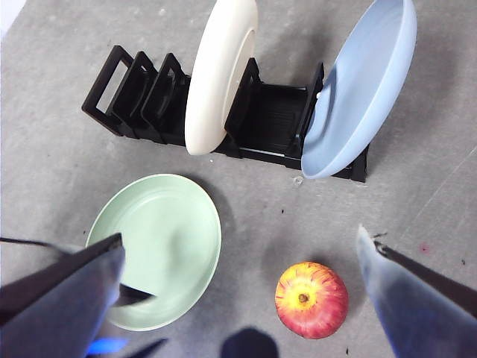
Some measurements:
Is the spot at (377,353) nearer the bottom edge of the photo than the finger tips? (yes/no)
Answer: Yes
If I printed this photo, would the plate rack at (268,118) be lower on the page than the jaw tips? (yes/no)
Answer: No
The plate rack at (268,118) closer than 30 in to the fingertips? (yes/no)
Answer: Yes
